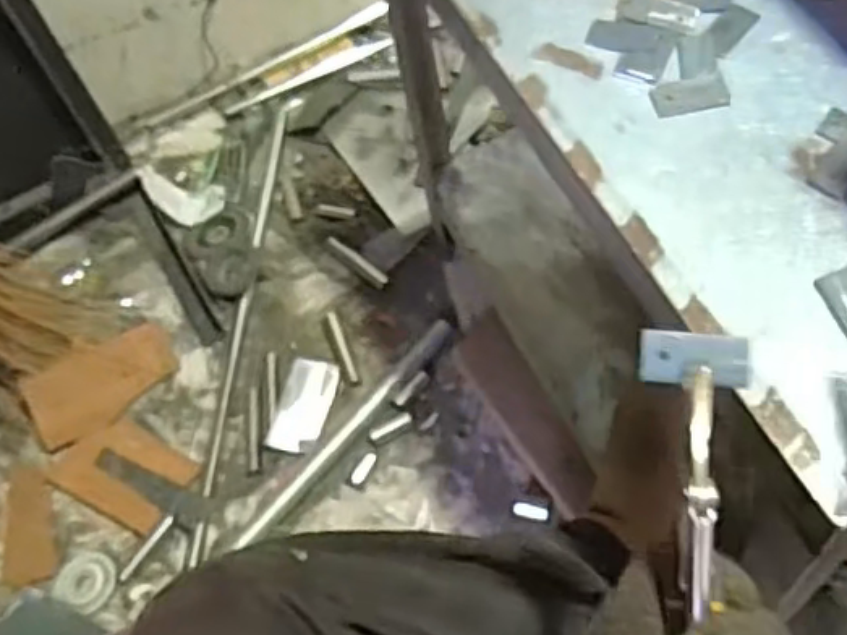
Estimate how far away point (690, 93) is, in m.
0.607
